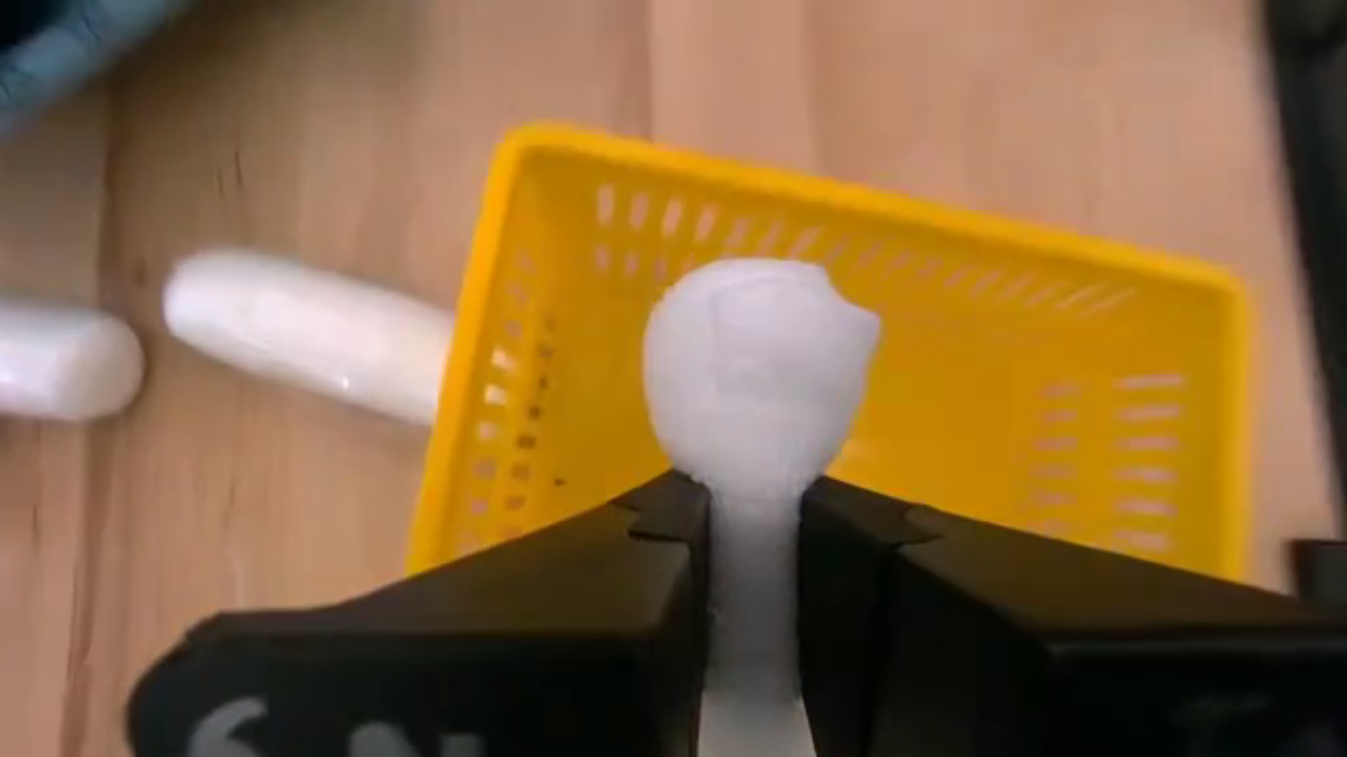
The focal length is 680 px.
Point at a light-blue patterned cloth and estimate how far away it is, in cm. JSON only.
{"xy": [49, 64], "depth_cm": 13.1}
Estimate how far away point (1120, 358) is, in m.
0.15
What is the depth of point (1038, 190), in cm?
20.0
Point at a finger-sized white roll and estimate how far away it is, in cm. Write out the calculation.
Location: (72, 360)
Edges: (71, 305), (71, 419)
Span in pixels = 419 − 305 = 114 px
Real span ≈ 2.6 cm
Distance from the camera = focal length × real span ÷ span in pixels = 680 × 2.6 ÷ 114 = 15.5 cm
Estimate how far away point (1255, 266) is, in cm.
20.6
